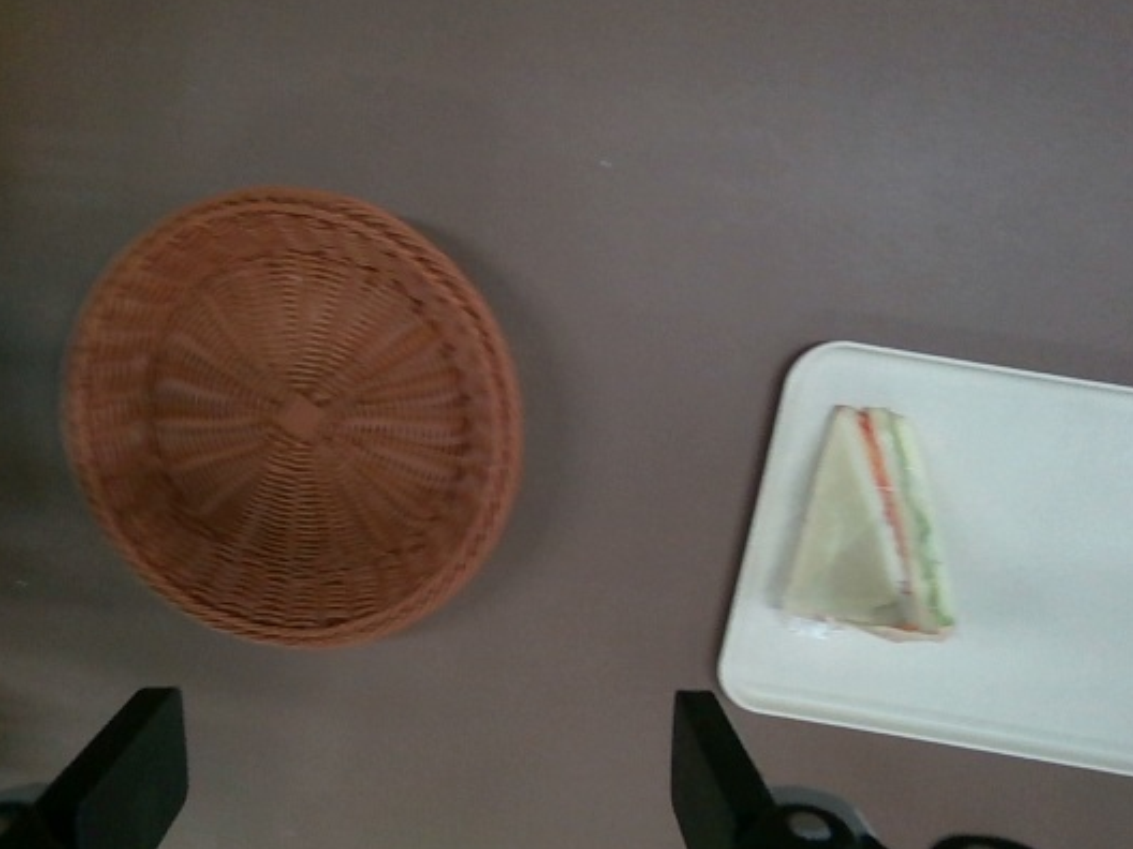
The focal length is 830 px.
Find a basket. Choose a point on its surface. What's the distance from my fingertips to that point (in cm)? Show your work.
Where the fingertips would meet: at (435, 702), depth ≈ 16.3 cm
Basket: at (292, 408), depth ≈ 55.5 cm
Ahead = object depth - fingertip depth = 55.5 - 16.3 = 39.2 cm
Right of the fingertips ≈ -12.4 cm
Down from the fingertips ≈ -7.1 cm
Straight-line distance = √(ahead² + right² + down²) = √(39.2² + (-12.4)² + (-7.1)²) = 41.7 cm
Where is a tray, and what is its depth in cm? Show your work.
Position in the image: (1052, 468)
Edges: (944, 743), (1008, 369)
Size in the image = √((1008 - 944)² + (743 - 369)²) = 379 px
True size ≈ 26.7 cm
Depth = focal length × true size / size in the image = 830 × 26.7 / 379 = 58.5 cm
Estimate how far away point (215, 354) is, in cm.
55.3
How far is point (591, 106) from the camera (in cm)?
51.4
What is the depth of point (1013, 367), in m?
0.529
